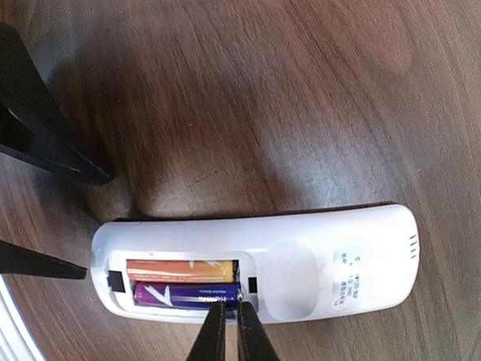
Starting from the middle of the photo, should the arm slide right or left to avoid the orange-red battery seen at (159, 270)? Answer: Right.
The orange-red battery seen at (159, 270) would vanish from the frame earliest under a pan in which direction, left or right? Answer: Right.
